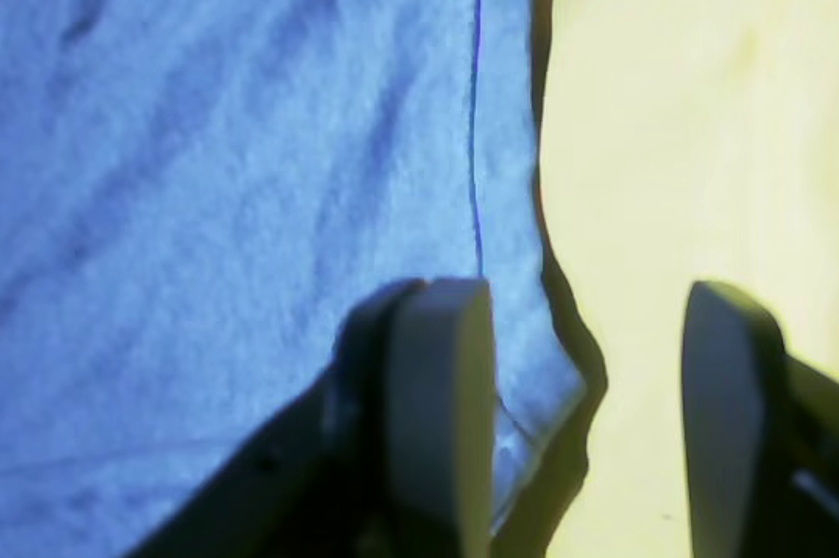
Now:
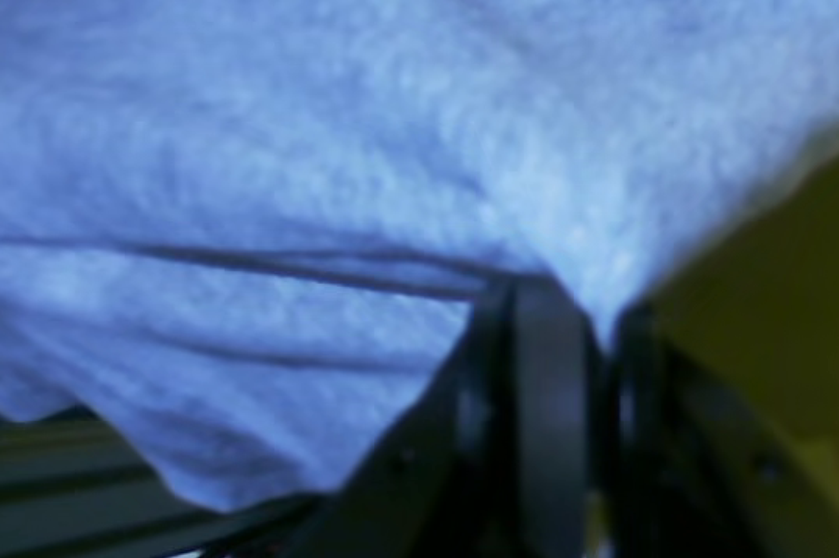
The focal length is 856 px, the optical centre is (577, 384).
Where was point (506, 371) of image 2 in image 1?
on the gripper
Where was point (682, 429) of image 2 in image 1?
on the gripper
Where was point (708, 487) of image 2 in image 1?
on the gripper
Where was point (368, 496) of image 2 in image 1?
on the gripper
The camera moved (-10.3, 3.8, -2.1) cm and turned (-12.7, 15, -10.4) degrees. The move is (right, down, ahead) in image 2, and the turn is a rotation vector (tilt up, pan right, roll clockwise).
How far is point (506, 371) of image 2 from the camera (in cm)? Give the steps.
Same point in image 1: it moves with the camera, so can't triangulate
Depth by eye ≈ 9.8 cm
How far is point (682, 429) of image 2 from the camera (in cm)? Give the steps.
Same point in image 1: it moves with the camera, so can't triangulate
Depth by eye ≈ 9.4 cm
